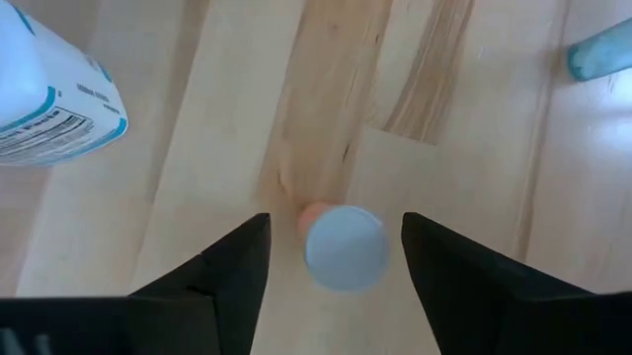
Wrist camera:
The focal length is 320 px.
Set the gripper width for the white cap at <348, 243>: how wide is it?
=> 2.8cm
Which sits closer to the camera, the small teal-capped bottle at <599, 55> or the white bottle at <62, 111>, in this frame?
=> The white bottle
The white cap at <348, 243> — depth?
=> 10.4cm
